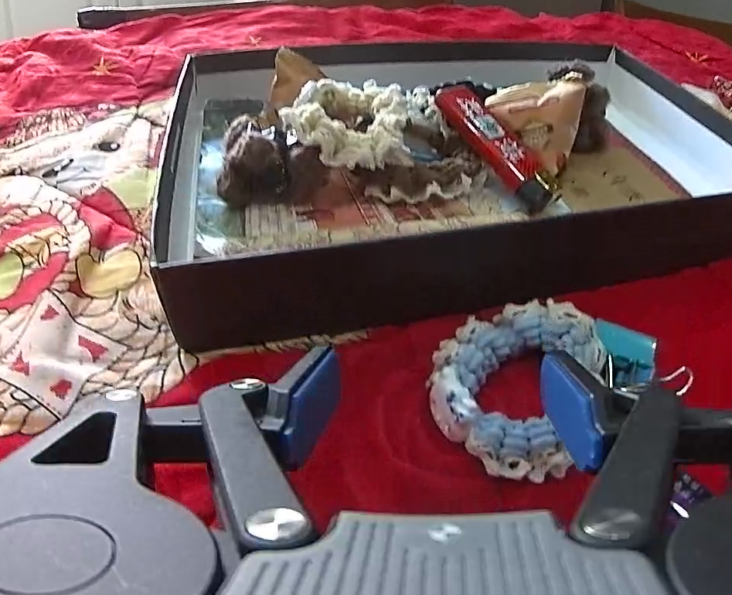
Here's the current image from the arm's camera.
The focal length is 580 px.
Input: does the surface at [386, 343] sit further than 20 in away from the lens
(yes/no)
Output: No.
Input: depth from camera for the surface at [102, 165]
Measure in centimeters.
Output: 30.4 cm.
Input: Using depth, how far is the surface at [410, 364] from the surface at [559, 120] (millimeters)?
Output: 161 mm.
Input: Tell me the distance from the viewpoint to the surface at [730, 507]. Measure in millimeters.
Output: 56 mm.
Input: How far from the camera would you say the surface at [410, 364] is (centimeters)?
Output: 20.4 cm.
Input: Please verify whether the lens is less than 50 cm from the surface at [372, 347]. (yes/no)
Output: Yes.
